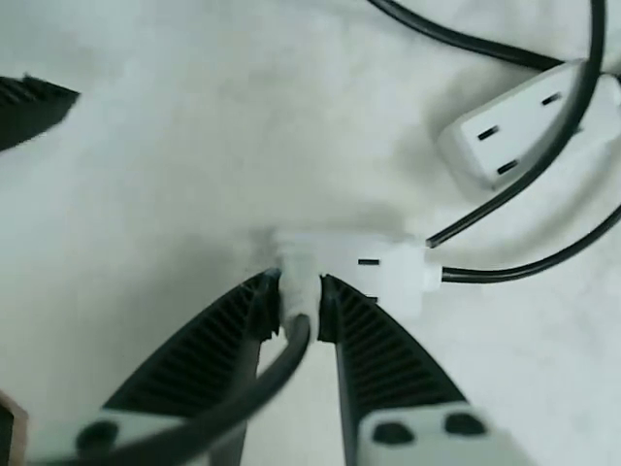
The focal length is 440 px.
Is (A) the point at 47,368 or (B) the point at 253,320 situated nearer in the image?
(B) the point at 253,320

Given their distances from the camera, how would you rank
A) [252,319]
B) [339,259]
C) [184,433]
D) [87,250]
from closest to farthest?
[184,433]
[252,319]
[339,259]
[87,250]

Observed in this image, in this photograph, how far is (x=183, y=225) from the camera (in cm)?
15.9

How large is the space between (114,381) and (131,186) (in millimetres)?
71

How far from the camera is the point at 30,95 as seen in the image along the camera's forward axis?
0.347 feet

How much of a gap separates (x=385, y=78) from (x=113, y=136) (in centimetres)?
10.1

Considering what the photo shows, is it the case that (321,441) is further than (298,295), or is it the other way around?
(321,441)

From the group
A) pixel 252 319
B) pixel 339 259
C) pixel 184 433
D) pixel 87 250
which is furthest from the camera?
pixel 87 250

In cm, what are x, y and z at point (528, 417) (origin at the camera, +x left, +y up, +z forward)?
(-7.2, -6.4, 15.2)

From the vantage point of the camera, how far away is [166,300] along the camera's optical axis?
159 millimetres

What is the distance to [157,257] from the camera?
0.16 metres

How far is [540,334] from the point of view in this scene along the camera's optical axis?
0.15 m

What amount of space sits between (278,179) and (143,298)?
0.07m

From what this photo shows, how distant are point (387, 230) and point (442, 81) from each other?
56 millimetres

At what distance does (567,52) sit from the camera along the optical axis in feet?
0.50

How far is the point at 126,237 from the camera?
160mm

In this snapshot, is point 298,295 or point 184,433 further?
point 298,295

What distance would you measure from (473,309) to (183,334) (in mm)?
99

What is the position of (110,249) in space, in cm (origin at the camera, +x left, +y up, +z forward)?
(7.7, -0.6, 16.0)

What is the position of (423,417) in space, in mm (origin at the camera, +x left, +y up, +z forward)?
(-18, -33, 79)

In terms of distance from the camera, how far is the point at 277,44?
6.20 inches

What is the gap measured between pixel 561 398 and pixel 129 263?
15.9 cm

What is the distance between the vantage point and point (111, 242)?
6.29 inches
